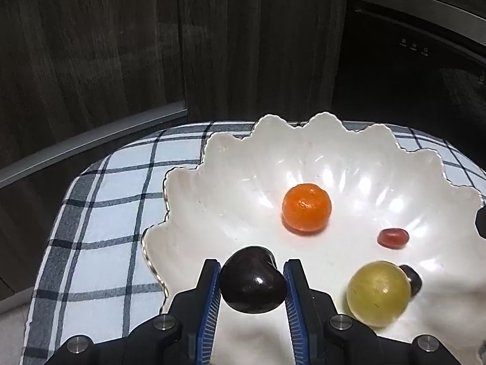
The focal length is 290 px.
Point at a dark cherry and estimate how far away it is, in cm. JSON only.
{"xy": [253, 285], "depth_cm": 10.5}
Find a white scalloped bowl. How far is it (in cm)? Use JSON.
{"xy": [224, 206], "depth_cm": 25.6}
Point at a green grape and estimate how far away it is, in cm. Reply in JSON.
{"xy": [380, 287], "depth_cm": 17.2}
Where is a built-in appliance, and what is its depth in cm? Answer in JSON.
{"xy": [425, 64], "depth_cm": 47.2}
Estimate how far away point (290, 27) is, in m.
0.581
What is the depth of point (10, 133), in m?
0.379
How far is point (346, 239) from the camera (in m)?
0.256
